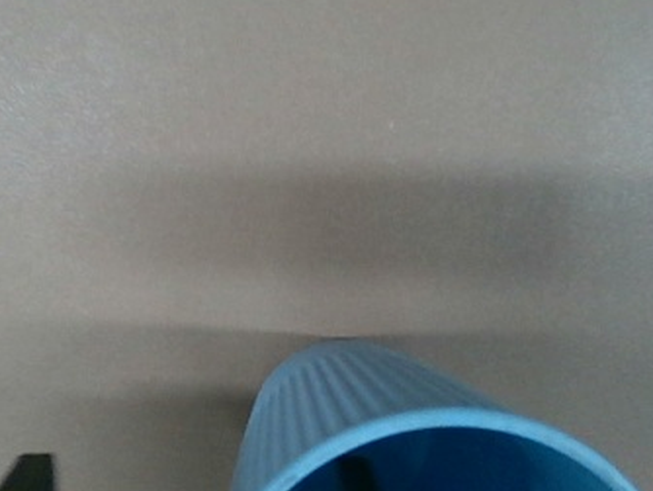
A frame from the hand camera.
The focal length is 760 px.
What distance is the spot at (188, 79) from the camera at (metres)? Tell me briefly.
Along the camera's viewing axis, the spot at (188, 79) is 0.211 m out.
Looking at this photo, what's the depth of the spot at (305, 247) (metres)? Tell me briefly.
From the viewpoint of this photo, the spot at (305, 247) is 0.221 m away.
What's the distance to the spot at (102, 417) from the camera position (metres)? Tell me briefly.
Along the camera's viewing axis, the spot at (102, 417) is 0.217 m out.
